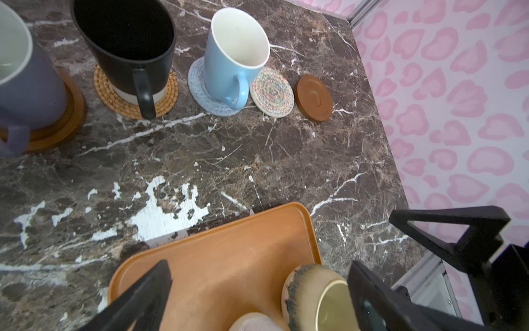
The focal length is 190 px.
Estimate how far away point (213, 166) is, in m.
0.302
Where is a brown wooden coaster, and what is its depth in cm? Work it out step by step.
Pixel: (315, 98)
Endpoints: (301, 78), (326, 120)
Span in pixels = sqrt((326 - 301)^2 + (120 - 78)^2) = 49 px
Real span ≈ 10.8 cm
Distance from the camera = focal length * real span / span in pixels = 190 * 10.8 / 49 = 41.9 cm
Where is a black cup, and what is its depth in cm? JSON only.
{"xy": [126, 43], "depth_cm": 24.2}
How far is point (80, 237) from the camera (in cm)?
21.5
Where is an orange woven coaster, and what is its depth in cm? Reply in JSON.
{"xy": [167, 96], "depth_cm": 29.0}
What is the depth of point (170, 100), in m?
0.291
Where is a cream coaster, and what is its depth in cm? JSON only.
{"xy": [272, 93], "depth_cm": 38.3}
